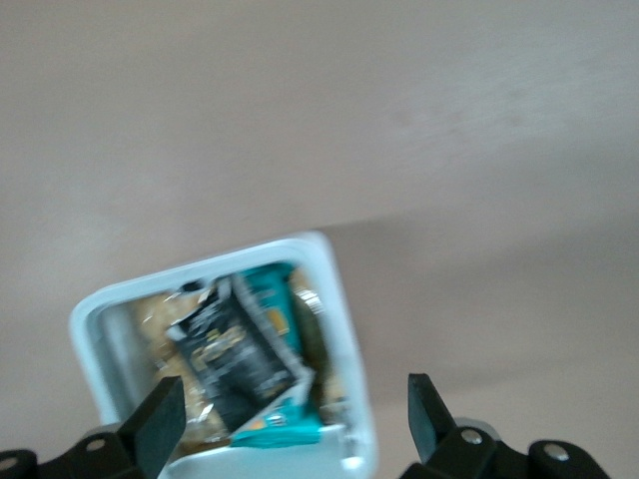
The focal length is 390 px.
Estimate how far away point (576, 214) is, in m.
0.31
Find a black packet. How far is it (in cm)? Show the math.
Position in the image: (234, 364)
Endpoints: (199, 303), (270, 404)
Span in pixels = sqrt((270 - 199)**2 + (404 - 303)**2) = 123 px
True span ~ 6.8 cm
Distance from the camera = focal length * true span / span in pixels = 390 * 6.8 / 123 = 21.6 cm
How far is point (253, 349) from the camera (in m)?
0.21
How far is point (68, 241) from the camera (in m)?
0.34
